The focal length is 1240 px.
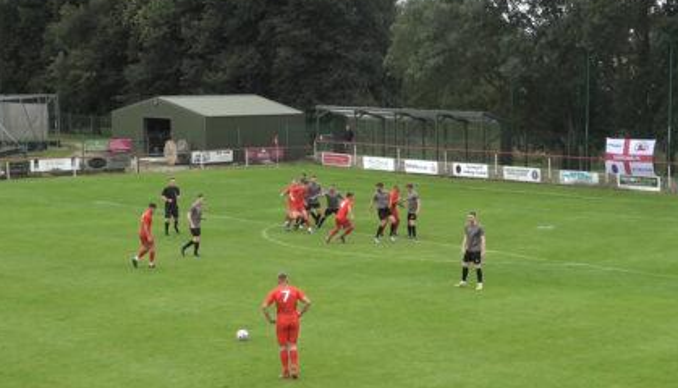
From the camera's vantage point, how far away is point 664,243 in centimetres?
3984

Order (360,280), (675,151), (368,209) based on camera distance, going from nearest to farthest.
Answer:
(360,280) < (368,209) < (675,151)

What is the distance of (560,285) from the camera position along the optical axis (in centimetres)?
3150

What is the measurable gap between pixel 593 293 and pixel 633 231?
13662 millimetres

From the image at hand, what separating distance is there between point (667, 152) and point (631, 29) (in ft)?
27.5

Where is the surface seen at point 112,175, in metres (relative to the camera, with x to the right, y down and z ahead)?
(-12.15, -0.99, 68.05)

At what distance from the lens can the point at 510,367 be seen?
22082 millimetres

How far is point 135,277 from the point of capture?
33318mm

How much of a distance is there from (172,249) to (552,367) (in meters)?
19.1

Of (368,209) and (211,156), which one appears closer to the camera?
(368,209)

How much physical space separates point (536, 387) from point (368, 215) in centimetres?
2835

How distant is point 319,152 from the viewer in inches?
3056

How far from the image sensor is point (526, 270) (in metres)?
34.1

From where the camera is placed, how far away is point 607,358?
74.4 ft

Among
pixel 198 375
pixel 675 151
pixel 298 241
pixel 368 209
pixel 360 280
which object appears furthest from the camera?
pixel 675 151

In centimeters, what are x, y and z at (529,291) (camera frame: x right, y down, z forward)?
(470, 241, 3039)

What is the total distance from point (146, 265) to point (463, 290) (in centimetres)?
972

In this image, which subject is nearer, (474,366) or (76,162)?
(474,366)

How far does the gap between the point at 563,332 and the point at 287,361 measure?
652cm

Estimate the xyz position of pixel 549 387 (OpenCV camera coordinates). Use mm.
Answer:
(3518, 3240, 20588)

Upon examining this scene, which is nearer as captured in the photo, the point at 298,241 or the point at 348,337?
the point at 348,337

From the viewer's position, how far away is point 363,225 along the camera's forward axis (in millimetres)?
45543

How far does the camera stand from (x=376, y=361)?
22791mm
